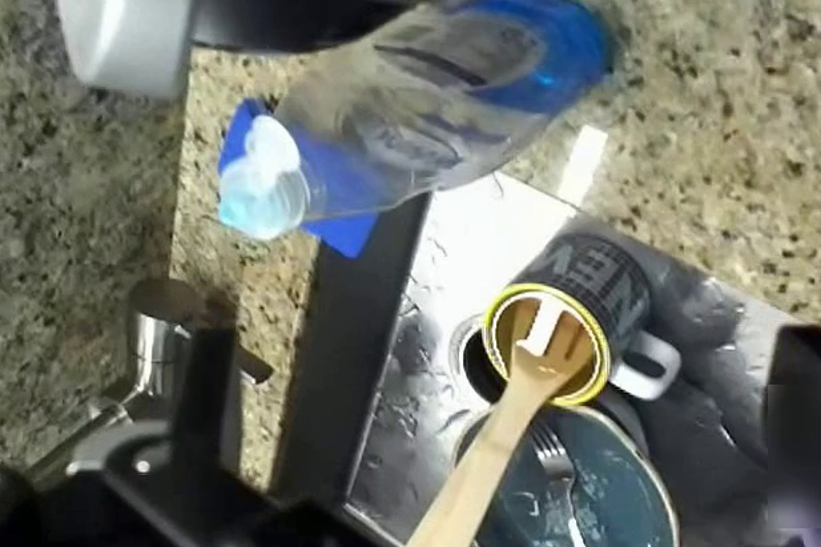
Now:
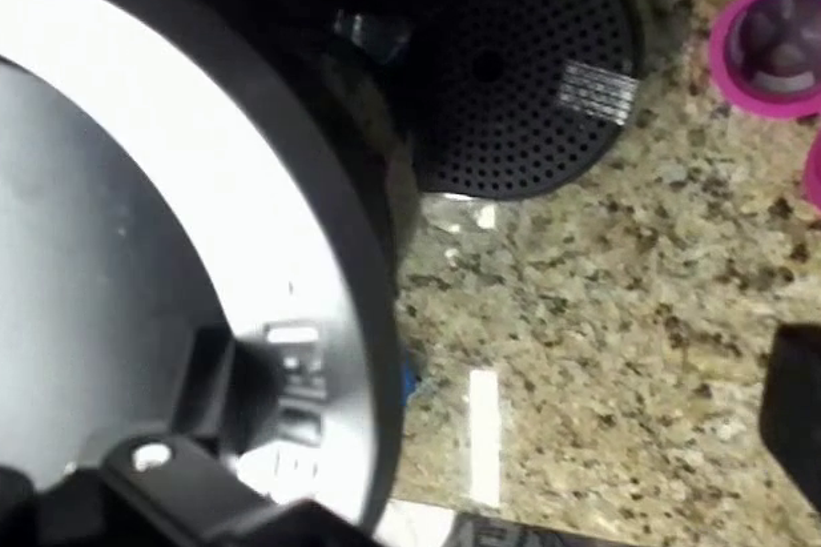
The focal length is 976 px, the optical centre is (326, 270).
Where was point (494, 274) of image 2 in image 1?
out of view
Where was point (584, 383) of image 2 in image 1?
[789, 123]
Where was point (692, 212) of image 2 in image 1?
out of view
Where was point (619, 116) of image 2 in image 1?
out of view
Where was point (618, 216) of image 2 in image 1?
out of view
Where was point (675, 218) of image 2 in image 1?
out of view
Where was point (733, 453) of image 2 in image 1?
out of view
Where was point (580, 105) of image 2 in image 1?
out of view
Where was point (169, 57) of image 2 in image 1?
out of view
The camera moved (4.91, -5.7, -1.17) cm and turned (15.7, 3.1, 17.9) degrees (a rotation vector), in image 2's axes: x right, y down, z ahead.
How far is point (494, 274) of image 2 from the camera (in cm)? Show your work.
Same point in image 1: out of view, so can't triangulate
Depth by eye: about 47.7 cm
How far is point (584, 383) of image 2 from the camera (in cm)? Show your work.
Same point in image 1: (789, 123)
Lens distortion: small
With the camera's turn undone = (789, 123) rotated by (-15.7, -3.1, -17.9) degrees = (694, 266)
Shift in y = 266 - 383 = -117 px
Pixels from centre = 266 - 270 = -4 px
Depth = (focal length * move down - pixels from centre * move ahead) / shift = (976 * (-5.7) - (-4) * (-1.17)) / (-117) = (-5563.2 - 4.68) / (-117) = -5567.88 / (-117) = 47.6 cm
